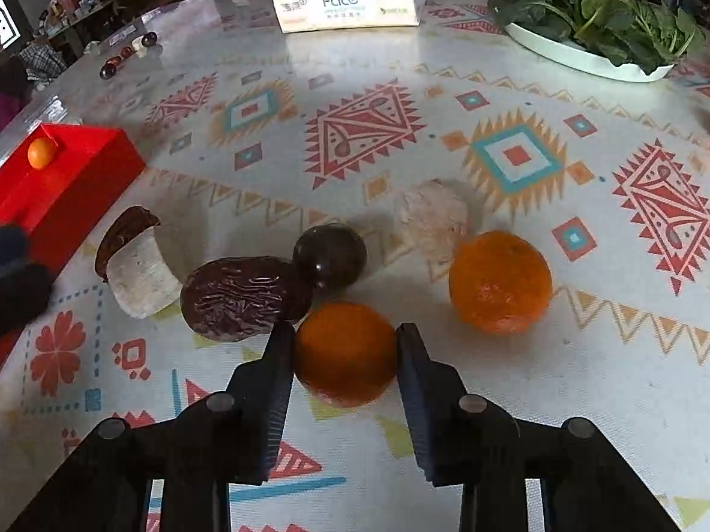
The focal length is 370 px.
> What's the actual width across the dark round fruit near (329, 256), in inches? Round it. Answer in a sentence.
A gripper closing on the dark round fruit near (329, 256) needs an opening of about 1 inch.
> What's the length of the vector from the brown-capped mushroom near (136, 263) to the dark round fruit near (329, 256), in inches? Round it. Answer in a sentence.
Between the brown-capped mushroom near (136, 263) and the dark round fruit near (329, 256), the distance is 3 inches.
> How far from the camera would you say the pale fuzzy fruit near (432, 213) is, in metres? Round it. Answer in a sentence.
The pale fuzzy fruit near (432, 213) lies at roughly 0.14 metres from the camera.
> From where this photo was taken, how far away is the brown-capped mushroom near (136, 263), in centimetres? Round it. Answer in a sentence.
The brown-capped mushroom near (136, 263) has a depth from the camera of 14 centimetres.
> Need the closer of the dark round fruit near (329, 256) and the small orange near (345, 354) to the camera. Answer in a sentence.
Between the dark round fruit near (329, 256) and the small orange near (345, 354), the lens is nearest to the small orange.
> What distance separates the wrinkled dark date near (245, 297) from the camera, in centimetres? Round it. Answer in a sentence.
From the lens, the wrinkled dark date near (245, 297) is about 12 centimetres away.
